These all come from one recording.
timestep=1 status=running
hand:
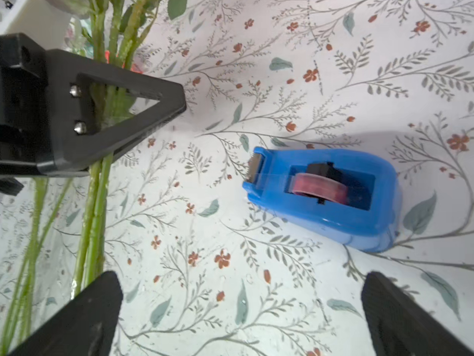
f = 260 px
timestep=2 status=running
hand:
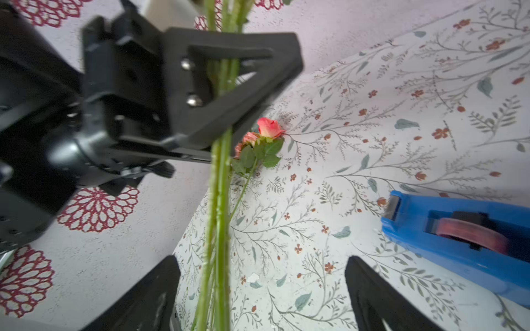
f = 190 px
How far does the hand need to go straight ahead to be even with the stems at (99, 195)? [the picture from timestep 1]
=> 2.4 in.
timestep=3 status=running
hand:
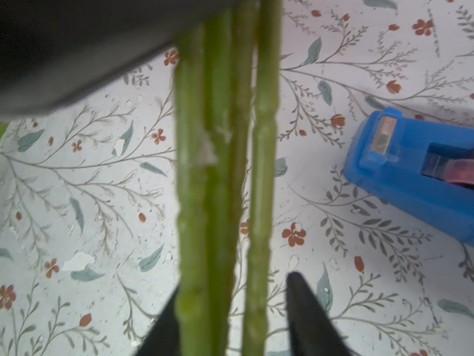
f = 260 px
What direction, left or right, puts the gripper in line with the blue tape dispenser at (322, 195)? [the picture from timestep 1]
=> Right.
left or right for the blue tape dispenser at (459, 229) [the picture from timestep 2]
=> Right.
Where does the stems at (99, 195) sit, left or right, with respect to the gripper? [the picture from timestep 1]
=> Left.
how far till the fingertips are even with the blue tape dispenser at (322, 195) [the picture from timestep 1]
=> 3.0 in.
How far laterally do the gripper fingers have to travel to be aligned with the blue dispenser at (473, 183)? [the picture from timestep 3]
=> Right: 4.9 in.
